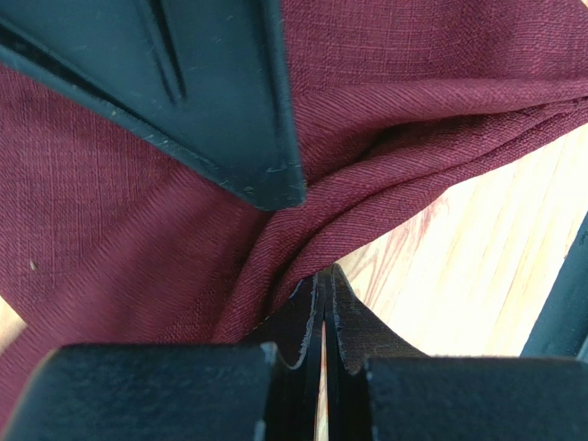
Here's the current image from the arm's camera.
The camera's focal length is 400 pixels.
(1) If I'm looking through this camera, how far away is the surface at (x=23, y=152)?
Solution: The surface at (x=23, y=152) sits about 14.5 centimeters away.
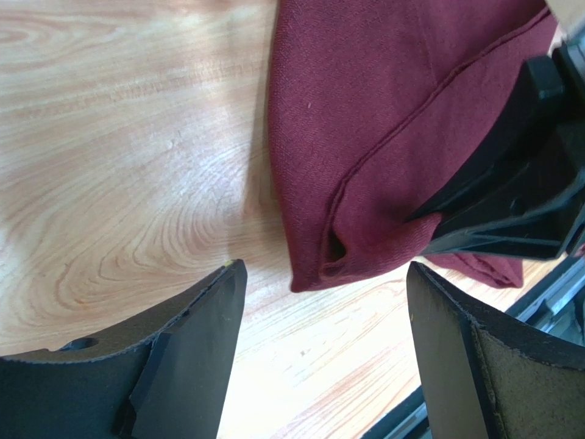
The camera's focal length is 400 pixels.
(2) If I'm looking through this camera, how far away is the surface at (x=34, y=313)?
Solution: The surface at (x=34, y=313) sits about 15.5 centimeters away.
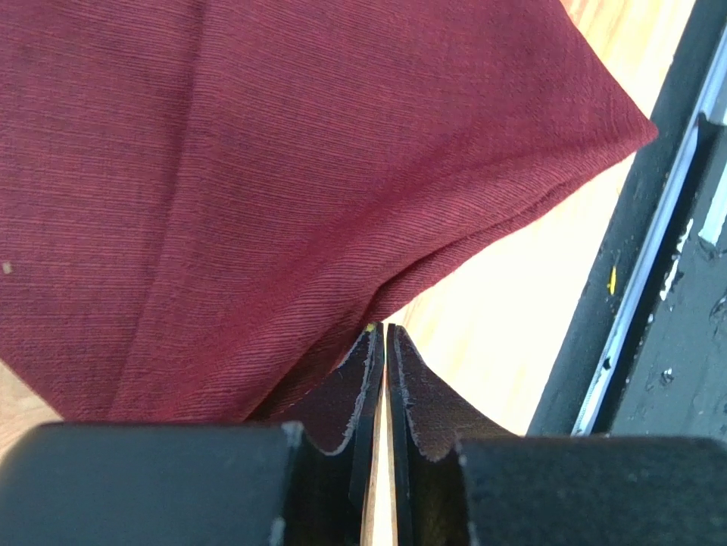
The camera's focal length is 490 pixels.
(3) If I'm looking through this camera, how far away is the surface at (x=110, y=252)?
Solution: The surface at (x=110, y=252) sits about 14.8 centimeters away.
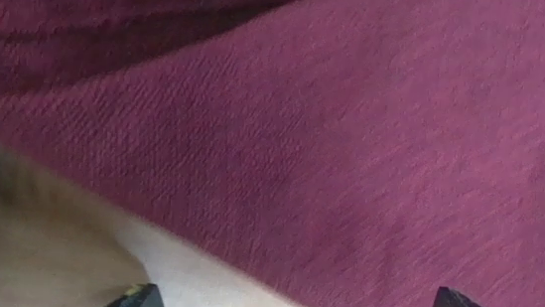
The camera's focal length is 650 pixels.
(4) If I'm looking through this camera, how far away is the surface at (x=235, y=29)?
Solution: The surface at (x=235, y=29) sits about 14.1 centimeters away.
